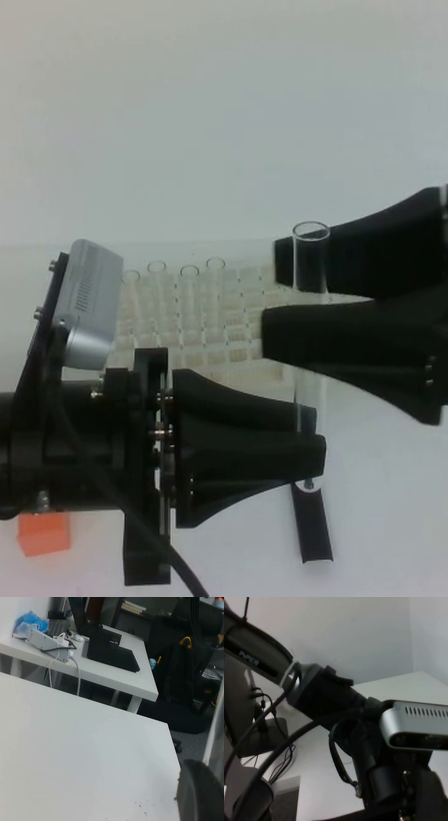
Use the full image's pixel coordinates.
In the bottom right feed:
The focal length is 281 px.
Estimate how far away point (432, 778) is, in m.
0.102
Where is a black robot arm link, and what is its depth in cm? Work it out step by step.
Pixel: (252, 650)
Edges: (241, 662), (261, 630)
Size in pixels = √((261 - 241)² + (662 - 630)²) = 38 px
True size ≈ 4.2 cm
Depth = focal length × true size / size in pixels = 281 × 4.2 / 38 = 31.1 cm
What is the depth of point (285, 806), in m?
0.622
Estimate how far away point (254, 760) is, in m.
0.806
